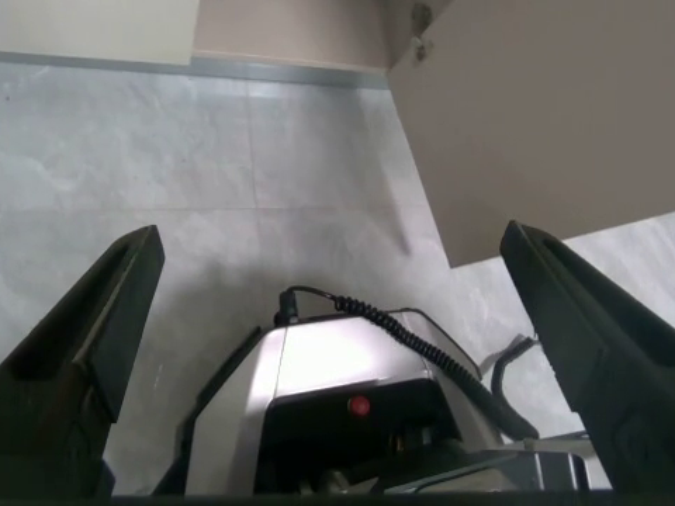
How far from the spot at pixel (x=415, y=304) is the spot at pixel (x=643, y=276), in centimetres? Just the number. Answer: 69.2
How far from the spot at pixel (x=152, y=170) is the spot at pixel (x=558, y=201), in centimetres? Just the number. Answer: 66.1
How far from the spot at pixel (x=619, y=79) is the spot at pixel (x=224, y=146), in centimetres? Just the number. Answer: 63.1
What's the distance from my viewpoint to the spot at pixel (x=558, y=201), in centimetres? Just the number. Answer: 63.8
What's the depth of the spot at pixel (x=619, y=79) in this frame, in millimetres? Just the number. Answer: 534
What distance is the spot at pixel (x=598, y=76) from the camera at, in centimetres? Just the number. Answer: 55.3
